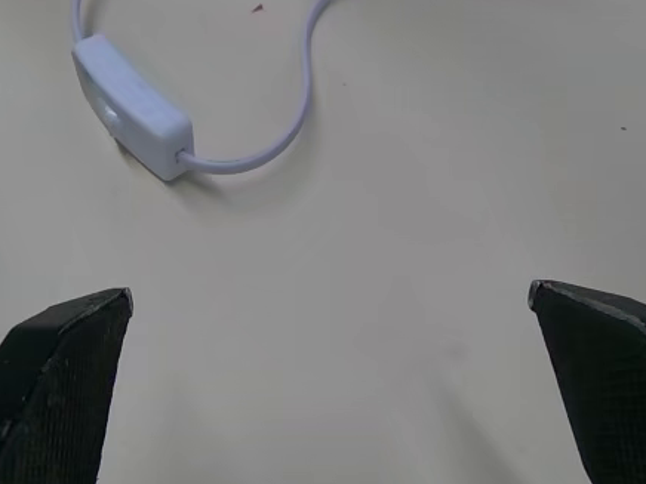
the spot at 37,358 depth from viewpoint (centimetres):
6.6
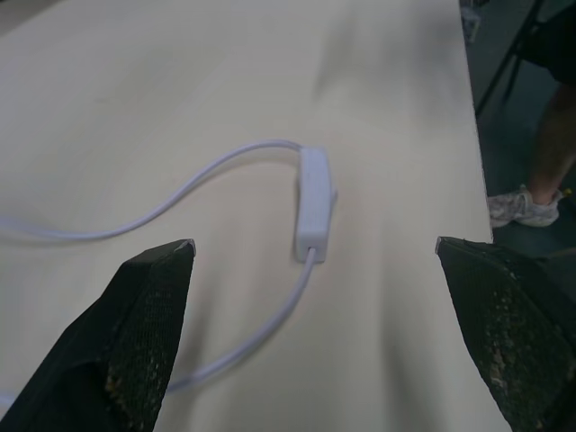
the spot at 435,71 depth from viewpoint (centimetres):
26.9
